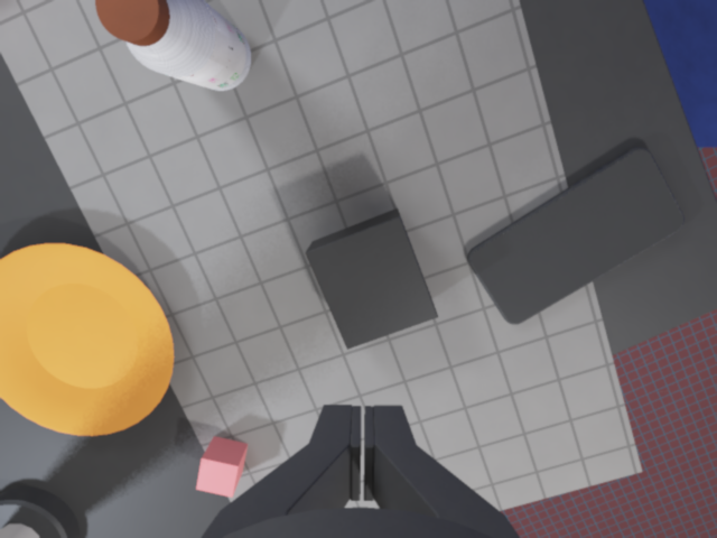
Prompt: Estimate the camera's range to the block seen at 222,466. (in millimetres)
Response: 410 mm

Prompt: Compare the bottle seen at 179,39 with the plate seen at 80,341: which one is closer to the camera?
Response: the bottle

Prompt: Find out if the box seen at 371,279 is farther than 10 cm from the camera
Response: yes

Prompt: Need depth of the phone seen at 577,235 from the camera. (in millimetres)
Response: 373 mm

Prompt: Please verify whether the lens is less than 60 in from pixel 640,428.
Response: yes

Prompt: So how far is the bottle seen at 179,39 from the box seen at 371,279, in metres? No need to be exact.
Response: 0.19 m

